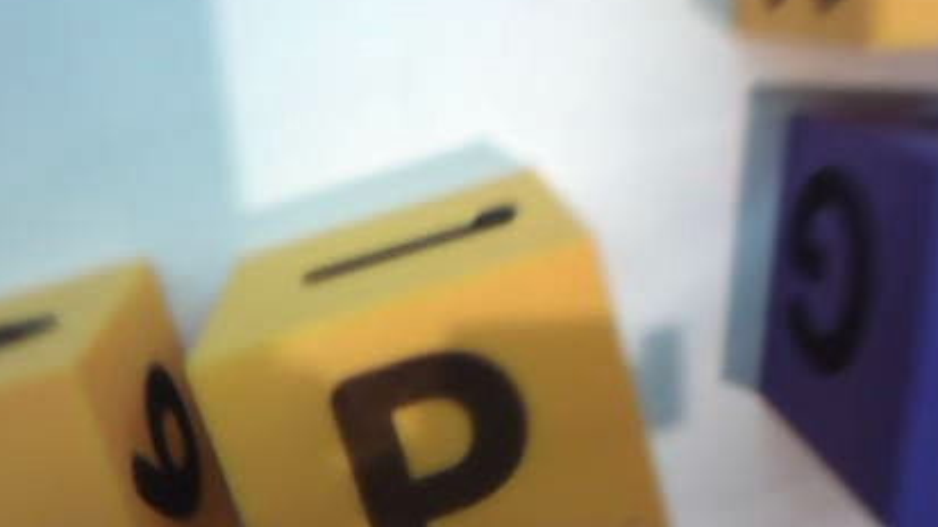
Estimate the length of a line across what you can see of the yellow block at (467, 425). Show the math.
Real span ≈ 4.9 cm
Endpoints: (239, 507), (624, 369)
Span in the image = √((624 − 239)² + (507 − 369)²) = 409 px
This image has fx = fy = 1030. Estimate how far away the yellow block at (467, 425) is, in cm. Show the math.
Distance = focal length × real span ÷ span in the image = 1030 × 4.9 ÷ 409 = 12.3 cm
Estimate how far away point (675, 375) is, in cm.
18.1
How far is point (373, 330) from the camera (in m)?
0.12
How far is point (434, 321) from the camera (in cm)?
12.2
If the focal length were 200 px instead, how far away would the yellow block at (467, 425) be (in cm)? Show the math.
Distance = focal length × real span ÷ span in the image = 200 × 4.9 ÷ 409 = 2.4 cm
